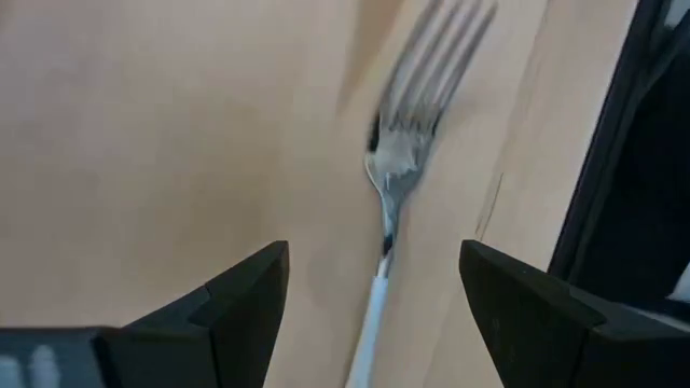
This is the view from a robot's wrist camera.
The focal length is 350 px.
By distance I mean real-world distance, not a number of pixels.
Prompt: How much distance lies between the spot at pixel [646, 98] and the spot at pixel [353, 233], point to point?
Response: 167 mm

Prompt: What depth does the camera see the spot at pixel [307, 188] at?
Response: 116 mm

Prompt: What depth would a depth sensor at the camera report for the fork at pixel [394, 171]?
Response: 127 mm

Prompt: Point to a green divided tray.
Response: I'd need a view that shows the green divided tray, and this one doesn't.

